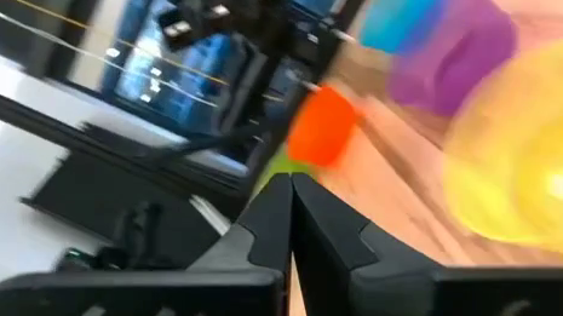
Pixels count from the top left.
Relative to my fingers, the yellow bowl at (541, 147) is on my right.
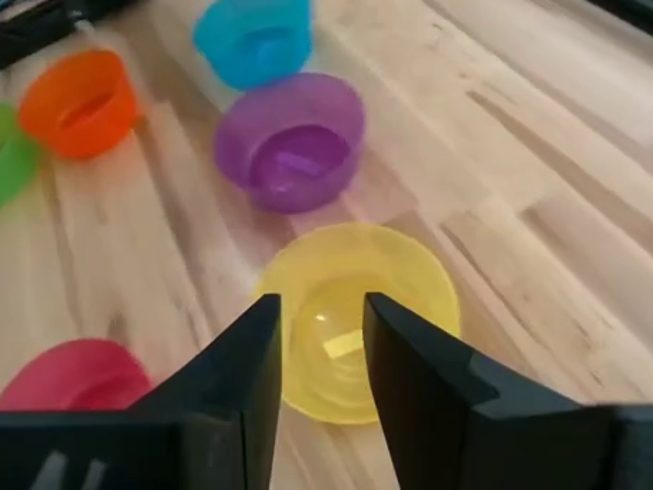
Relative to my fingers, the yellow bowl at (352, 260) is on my right.
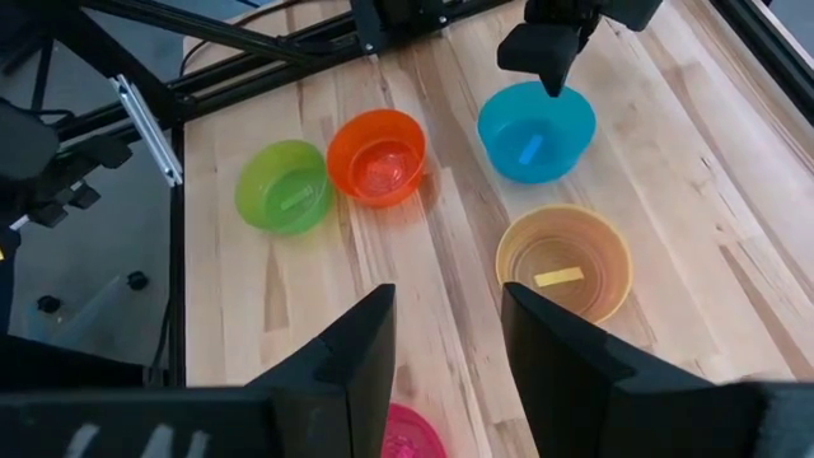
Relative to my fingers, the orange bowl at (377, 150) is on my left.
